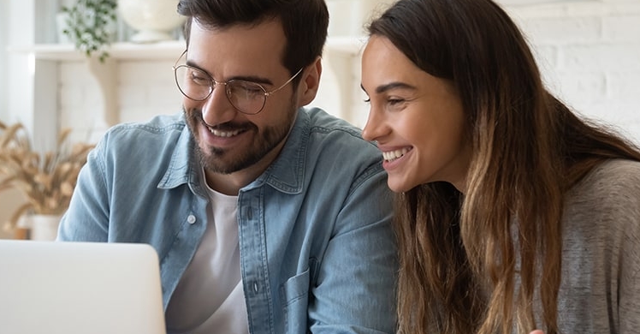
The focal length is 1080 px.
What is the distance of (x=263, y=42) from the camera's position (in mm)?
1602

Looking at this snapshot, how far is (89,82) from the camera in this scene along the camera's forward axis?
3479 mm

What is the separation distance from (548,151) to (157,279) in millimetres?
592

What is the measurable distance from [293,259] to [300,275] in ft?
0.15

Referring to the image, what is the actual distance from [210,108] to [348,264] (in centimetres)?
31

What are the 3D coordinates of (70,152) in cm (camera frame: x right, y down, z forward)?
(-76, -4, 324)

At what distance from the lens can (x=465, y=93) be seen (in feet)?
4.62

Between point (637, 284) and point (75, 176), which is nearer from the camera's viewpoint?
point (637, 284)

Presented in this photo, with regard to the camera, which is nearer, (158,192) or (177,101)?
(158,192)

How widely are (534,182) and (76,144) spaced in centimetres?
208

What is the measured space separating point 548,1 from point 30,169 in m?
1.51

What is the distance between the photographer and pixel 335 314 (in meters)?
1.52

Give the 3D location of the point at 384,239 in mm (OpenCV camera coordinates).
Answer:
(95, 106, 1591)

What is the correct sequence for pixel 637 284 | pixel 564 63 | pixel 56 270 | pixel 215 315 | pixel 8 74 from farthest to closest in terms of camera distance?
pixel 8 74 > pixel 564 63 > pixel 215 315 > pixel 637 284 > pixel 56 270

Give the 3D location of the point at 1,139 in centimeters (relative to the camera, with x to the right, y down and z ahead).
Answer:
(-92, -8, 308)

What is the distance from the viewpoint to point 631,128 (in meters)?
2.87

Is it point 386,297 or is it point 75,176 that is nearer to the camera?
point 386,297

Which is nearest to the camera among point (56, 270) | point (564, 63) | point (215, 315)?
point (56, 270)

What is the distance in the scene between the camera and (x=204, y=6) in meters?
1.59

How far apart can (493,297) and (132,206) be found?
0.62 m

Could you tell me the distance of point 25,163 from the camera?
3.05 meters

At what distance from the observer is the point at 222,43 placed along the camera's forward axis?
5.20 ft

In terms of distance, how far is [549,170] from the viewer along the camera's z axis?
54.7 inches
